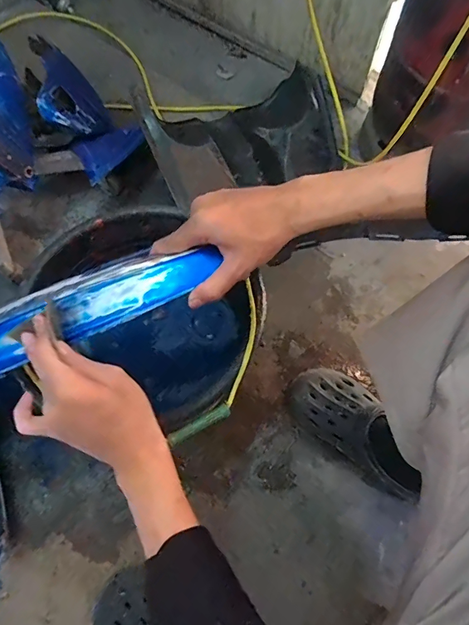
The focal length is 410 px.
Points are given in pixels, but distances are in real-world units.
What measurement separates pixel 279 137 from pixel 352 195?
641 mm

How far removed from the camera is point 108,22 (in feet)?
4.098

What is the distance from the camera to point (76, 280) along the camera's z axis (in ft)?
1.432

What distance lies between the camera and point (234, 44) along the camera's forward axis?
3.855 feet

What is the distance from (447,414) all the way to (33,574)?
640mm

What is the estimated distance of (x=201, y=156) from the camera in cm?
81.4

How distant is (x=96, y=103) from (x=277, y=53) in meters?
0.554

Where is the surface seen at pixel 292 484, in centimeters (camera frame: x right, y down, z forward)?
(9.7, 29.0, 68.4)

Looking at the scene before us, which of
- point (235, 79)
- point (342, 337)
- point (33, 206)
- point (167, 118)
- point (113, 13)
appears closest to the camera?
point (342, 337)

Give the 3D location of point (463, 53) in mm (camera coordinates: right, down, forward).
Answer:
(369, -418, 657)

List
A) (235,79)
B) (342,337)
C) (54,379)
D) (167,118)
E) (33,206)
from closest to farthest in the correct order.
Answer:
1. (54,379)
2. (342,337)
3. (33,206)
4. (167,118)
5. (235,79)

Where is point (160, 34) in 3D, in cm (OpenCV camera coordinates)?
(-22.1, -83.4, 122.1)

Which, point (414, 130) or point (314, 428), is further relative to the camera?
point (414, 130)

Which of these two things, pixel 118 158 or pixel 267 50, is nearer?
pixel 118 158

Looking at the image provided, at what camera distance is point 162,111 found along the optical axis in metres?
1.022

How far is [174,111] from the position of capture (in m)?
1.021

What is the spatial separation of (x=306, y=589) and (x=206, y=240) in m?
0.566

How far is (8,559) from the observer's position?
2.082ft

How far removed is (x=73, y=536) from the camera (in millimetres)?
655

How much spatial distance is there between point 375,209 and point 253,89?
2.993ft

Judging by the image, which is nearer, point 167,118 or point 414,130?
point 414,130

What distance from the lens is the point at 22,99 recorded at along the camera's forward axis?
772 millimetres

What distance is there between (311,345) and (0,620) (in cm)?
65.0
